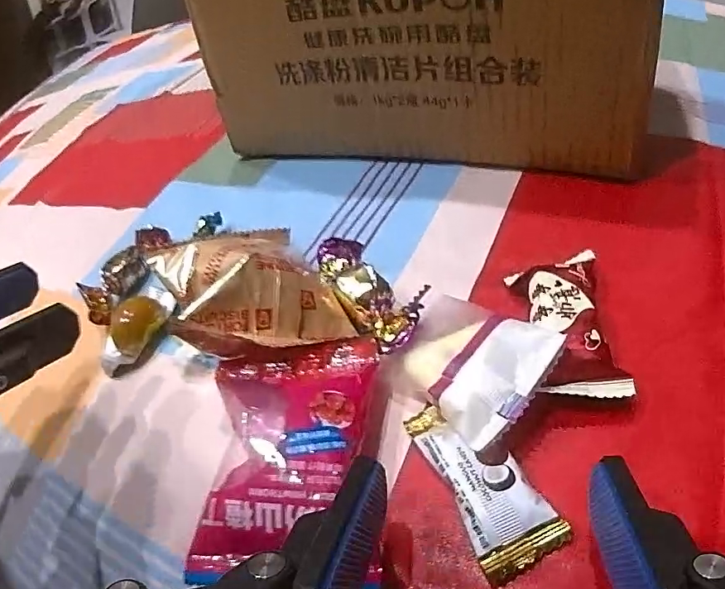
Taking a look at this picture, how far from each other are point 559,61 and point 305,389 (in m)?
0.162

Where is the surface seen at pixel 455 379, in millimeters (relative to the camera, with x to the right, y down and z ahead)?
(27, 25, 145)

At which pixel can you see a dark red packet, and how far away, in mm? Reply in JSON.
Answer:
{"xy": [564, 323], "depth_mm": 146}

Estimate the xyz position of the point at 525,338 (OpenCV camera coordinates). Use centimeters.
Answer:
(4.8, 1.3, 14.5)

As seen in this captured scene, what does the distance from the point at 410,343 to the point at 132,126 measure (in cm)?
39.6

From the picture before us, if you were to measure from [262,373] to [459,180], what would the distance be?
5.45 inches

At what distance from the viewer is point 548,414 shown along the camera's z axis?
0.147m

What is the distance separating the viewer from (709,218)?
0.189 metres

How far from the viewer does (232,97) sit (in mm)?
271

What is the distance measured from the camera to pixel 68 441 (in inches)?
7.41

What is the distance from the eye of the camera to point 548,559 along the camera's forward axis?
117 mm

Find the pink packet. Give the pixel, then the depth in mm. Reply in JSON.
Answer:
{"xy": [290, 447], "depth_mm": 134}

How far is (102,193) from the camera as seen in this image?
13.49 inches

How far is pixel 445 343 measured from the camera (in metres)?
0.158

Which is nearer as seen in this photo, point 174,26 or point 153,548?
point 153,548

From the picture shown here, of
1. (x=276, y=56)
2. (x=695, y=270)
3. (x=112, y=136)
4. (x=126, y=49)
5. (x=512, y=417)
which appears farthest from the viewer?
(x=126, y=49)

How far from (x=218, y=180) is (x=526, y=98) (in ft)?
0.608

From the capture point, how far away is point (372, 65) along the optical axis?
22.4cm

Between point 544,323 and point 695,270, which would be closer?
point 544,323
